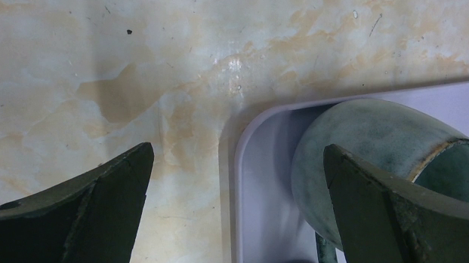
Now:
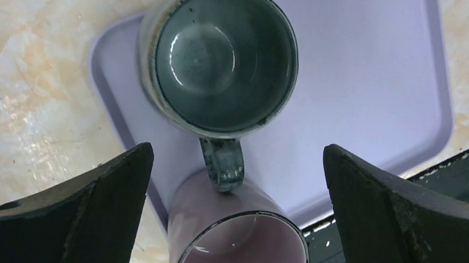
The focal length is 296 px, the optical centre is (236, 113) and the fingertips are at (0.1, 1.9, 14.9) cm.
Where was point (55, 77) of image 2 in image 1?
[191, 146]
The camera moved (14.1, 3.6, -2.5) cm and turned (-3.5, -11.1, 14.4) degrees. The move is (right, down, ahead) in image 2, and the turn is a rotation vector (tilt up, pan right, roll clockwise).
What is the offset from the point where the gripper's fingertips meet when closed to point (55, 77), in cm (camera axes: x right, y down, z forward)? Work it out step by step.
In image 1: (191, 146)
Lens distortion: small
Without the rotation = (191, 146) rotated by (3.5, 11.1, -14.4) degrees = (255, 131)
Disparity in x = 255 − 55 = 200 px
Pixels from centre = 255 − 236 = 19 px
Depth = (focal length × move right − pixels from centre × move ahead) / disparity = (296 × 14.1 − 19 × (-2.5)) / 200 = (4173.6 − (-47.5)) / 200 = 4221.1 / 200 = 21.1 cm
Right of the camera ≈ -13.1 cm
Down from the camera ≈ -2.6 cm
Offset = (right, down, depth) − fingertips = (-13.1, -2.6, 21.1) − (0.1, 1.9, 14.9) = (-13.2, -4.5, 6.2) cm
If I closed now, would that point be between the fingertips? no
